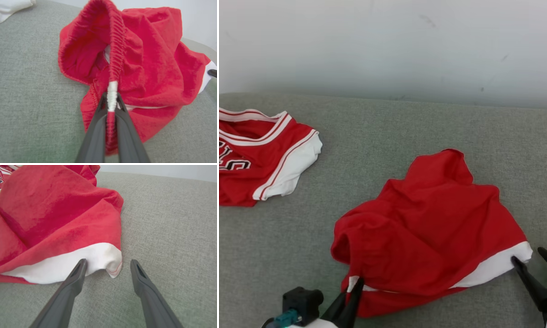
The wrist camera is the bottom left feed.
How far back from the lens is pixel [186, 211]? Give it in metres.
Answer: 0.153 meters
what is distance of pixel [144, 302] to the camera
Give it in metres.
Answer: 0.072 meters
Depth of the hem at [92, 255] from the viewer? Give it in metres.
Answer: 0.105 meters
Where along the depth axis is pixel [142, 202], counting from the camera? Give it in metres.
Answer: 0.175 meters
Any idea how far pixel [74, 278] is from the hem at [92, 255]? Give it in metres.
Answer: 0.029 meters
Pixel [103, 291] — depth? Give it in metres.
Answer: 0.111 meters
